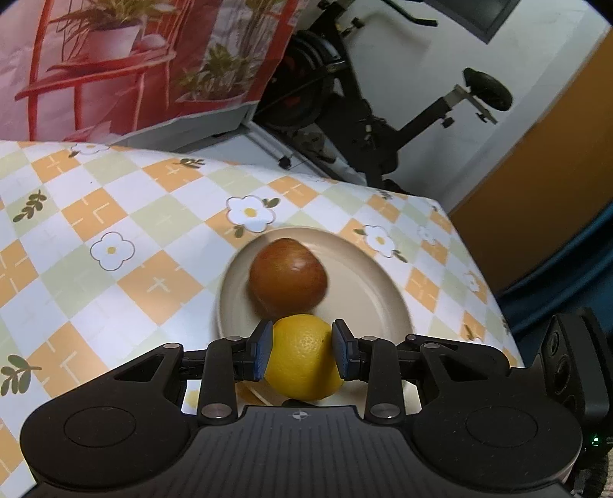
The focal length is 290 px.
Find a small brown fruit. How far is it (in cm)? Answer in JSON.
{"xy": [288, 280], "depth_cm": 21.7}
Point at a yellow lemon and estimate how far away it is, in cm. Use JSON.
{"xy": [301, 369], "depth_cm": 15.3}
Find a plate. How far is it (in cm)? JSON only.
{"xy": [363, 296], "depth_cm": 30.2}
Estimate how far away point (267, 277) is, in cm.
21.8
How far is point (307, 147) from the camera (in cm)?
134.2
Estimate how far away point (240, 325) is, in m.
0.23
